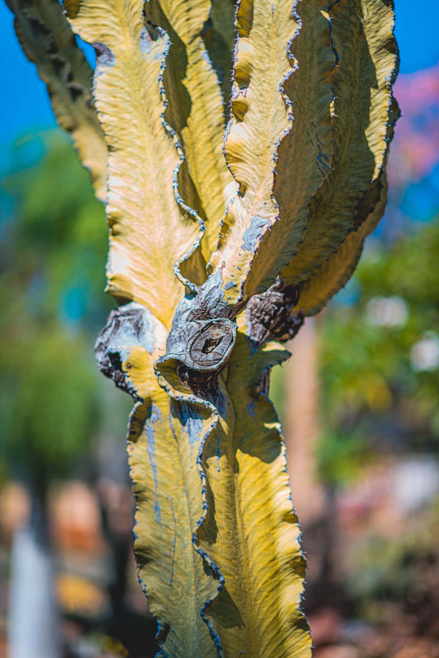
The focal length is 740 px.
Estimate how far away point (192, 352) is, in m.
0.422
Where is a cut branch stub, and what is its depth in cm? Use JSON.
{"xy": [201, 337], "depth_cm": 42.3}
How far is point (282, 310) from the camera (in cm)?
48.1
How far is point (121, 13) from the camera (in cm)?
48.1
